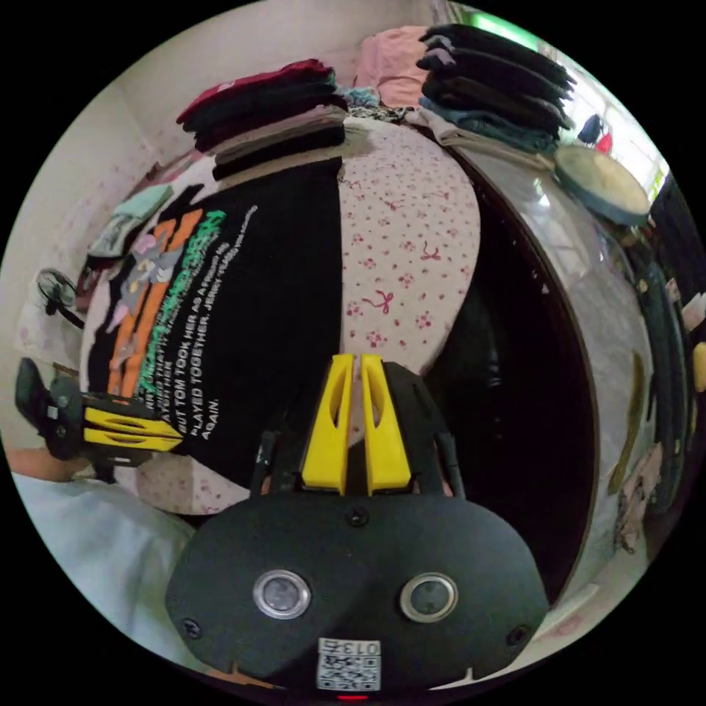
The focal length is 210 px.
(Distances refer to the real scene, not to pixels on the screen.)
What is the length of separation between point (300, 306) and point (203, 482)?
22.5 centimetres

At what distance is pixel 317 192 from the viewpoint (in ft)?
0.856

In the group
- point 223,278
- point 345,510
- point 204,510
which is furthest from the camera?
point 223,278

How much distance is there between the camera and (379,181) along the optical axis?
0.259 m

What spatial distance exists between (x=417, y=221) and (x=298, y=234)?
0.156m

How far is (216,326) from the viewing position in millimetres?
209

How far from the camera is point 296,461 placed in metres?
0.064

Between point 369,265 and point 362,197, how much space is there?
13.9cm

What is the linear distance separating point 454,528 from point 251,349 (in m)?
0.214

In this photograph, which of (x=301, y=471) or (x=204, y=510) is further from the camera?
(x=204, y=510)

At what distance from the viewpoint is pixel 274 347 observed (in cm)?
19.9

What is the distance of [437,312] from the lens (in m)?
0.190

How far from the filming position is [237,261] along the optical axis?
23.1 centimetres

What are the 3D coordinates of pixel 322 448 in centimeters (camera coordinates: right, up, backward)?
(-1.0, -3.2, -6.9)

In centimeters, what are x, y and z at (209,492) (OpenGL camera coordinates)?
(-15.5, -14.6, -16.6)

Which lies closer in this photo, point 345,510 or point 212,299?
point 345,510

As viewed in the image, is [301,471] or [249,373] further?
[249,373]

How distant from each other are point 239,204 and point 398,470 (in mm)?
444

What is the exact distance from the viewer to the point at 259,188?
0.286m

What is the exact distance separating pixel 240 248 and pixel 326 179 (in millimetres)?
188

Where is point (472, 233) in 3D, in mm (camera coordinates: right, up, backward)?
(158, 163, -214)

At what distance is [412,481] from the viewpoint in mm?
59

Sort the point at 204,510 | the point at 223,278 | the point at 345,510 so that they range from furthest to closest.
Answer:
the point at 223,278, the point at 204,510, the point at 345,510
